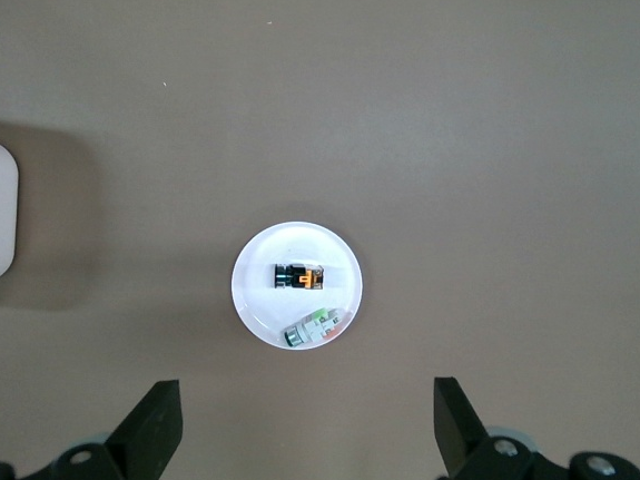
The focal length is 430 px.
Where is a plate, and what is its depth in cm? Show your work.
Position in the image: (267, 309)
Edge pixels: (232, 286), (362, 286)
Apparent size = 362 - 232 = 130 px
Physical size ~ 18.5 cm
Distance = focal length * physical size / apparent size = 430 * 18.5 / 130 = 61.2 cm
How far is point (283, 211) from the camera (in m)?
0.62
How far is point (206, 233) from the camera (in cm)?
61.5
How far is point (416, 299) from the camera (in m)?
0.63
